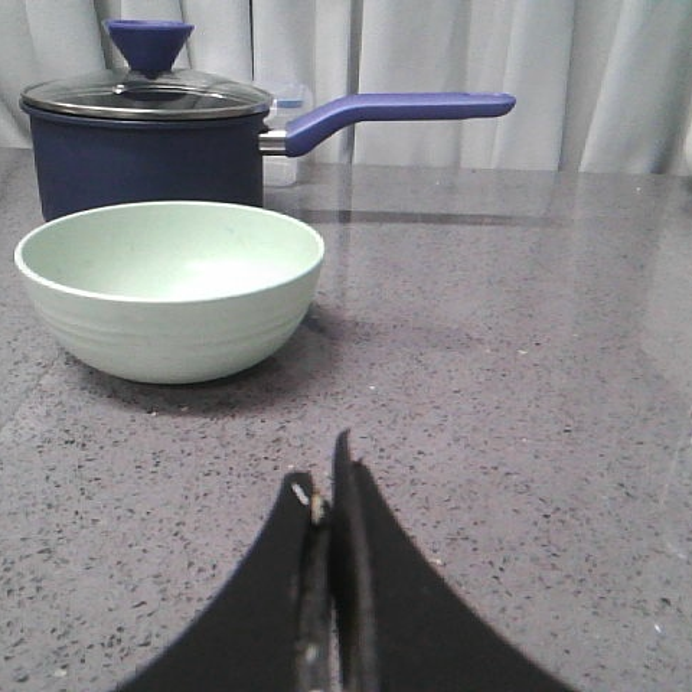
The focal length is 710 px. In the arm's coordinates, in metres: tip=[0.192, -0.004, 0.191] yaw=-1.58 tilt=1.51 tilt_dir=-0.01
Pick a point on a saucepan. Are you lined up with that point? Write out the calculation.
Saucepan: pixel (149, 130)
Going straight down, the gripper lands: below the picture
Error right in the picture ≈ -0.105 m
Error up in the picture ≈ 0.347 m
Picture right, in the arm's axes = (cos(yaw), sin(yaw)) = (cos(-1.58), sin(-1.58)) = (-0.009, -1.000)
Picture up, in the arm's axes = (-sin(yaw), cos(yaw)) = (1.000, -0.009)
Move = error right × picture right + error up × picture up = -0.105 × (-0.009, -1.000) + 0.347 × (1.000, -0.009) = (0.348, 0.102) m
New position = tip + move = (0.192, -0.004) + (0.348, 0.102) = (0.540, 0.098) m
Distance to move = √(0.348² + 0.102²) = 0.363 m
Lined up (within 0.02 m)? 0.363 ≥ 0.02, so no
